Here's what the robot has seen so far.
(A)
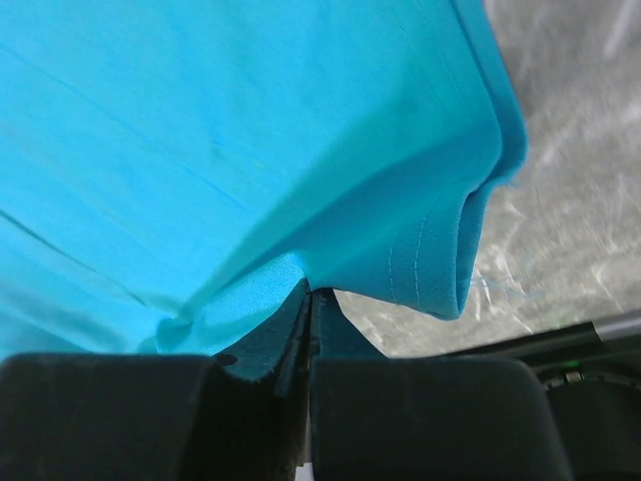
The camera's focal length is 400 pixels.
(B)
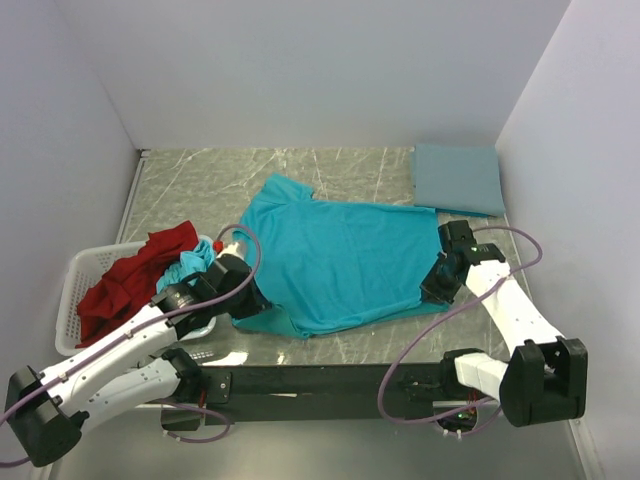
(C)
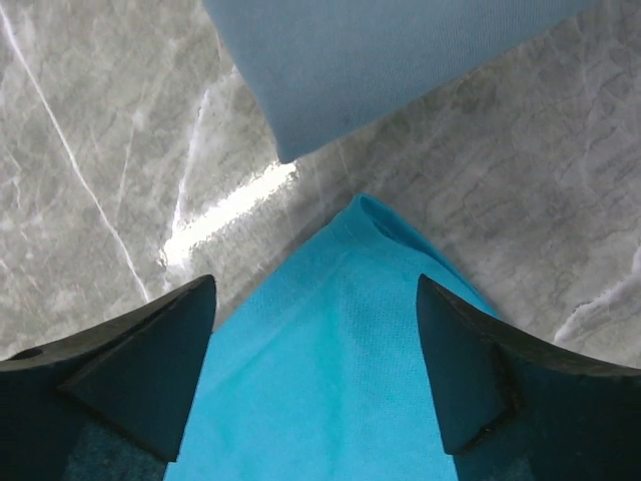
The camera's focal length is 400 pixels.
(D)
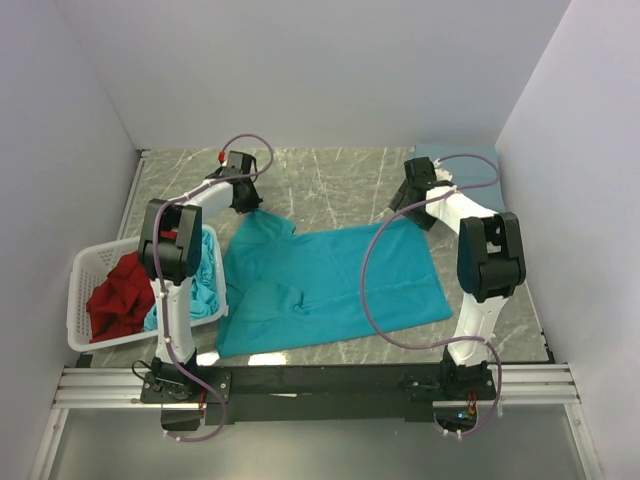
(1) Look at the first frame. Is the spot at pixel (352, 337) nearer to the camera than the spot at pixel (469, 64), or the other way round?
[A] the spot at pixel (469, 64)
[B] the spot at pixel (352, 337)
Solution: [B]
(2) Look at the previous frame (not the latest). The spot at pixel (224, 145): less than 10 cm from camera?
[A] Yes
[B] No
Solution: [B]
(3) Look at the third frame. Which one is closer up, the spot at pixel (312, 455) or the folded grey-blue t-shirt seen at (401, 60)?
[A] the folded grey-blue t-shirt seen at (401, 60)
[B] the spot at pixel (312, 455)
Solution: [A]
